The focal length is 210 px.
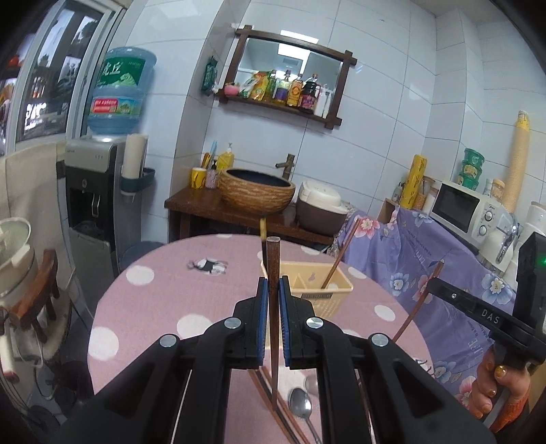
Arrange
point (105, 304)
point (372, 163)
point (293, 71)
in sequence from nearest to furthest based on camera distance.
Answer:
point (105, 304)
point (293, 71)
point (372, 163)

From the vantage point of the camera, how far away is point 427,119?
108.7 cm

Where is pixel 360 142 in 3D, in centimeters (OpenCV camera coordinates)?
(56.4, -56.2, 119.1)

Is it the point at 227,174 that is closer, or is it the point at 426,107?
the point at 227,174

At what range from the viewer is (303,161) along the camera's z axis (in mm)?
1243

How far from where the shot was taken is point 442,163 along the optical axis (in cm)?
97.6

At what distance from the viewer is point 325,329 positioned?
7.1 centimetres

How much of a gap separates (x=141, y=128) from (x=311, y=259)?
0.95m

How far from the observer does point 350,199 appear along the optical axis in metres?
1.35

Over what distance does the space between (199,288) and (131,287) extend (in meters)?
0.16

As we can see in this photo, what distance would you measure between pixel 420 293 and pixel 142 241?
1.40m

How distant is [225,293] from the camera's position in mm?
444

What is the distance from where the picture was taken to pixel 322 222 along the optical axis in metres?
0.88

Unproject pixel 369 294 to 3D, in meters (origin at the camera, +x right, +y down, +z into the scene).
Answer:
(0.292, 0.199, 0.568)

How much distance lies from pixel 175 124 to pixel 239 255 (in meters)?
0.66

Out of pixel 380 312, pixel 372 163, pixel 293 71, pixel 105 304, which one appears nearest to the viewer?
pixel 105 304

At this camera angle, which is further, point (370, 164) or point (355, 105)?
point (370, 164)

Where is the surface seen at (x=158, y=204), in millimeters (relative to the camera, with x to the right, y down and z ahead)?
(-565, -123, 914)

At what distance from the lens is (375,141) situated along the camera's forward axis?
3.890 ft

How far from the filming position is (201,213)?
87.3cm

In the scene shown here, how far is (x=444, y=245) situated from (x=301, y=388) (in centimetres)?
91.7

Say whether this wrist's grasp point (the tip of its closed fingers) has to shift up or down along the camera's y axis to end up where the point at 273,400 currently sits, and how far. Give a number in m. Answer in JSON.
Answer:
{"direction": "down", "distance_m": 0.187}

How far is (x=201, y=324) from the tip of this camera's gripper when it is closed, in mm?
293

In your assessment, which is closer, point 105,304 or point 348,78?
point 105,304

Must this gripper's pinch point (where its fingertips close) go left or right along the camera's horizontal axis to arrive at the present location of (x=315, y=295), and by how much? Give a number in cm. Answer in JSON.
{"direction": "right", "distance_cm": 6.1}

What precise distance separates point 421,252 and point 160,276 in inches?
44.18

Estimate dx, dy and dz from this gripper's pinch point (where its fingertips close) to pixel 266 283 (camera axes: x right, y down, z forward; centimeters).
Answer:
(-0.4, -0.5, -2.0)
